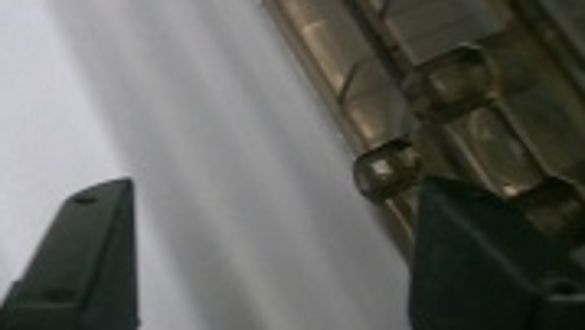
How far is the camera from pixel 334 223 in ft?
0.525

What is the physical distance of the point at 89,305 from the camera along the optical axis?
0.068 m

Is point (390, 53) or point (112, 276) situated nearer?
point (112, 276)

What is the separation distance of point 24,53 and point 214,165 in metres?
0.053

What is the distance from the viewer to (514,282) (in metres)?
0.073

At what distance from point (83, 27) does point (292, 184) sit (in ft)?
0.209

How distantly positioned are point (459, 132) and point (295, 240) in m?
0.055

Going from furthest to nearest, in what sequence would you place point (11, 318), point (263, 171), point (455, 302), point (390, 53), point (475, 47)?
point (263, 171), point (390, 53), point (475, 47), point (455, 302), point (11, 318)

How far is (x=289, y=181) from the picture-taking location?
0.162 m

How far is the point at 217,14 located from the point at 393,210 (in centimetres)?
6.5

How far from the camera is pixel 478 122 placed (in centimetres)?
11.3

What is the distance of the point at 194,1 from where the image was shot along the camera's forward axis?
6.98 inches

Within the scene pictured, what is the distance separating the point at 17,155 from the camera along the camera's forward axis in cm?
15.4

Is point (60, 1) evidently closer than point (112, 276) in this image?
No

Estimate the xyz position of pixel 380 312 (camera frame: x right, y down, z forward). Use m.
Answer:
(0.018, 0.031, 0.154)

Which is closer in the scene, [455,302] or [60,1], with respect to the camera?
[455,302]

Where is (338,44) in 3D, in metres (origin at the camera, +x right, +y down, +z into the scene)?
(0.009, -0.026, 0.154)

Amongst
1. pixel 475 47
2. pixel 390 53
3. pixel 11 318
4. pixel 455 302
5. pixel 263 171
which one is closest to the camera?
pixel 11 318

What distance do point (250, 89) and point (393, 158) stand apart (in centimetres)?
4.3

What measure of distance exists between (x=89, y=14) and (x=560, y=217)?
11.8cm

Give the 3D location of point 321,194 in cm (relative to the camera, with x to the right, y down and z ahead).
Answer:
(0.6, 0.7, 16.2)

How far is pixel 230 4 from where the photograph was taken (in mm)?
179

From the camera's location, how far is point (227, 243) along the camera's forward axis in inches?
6.06
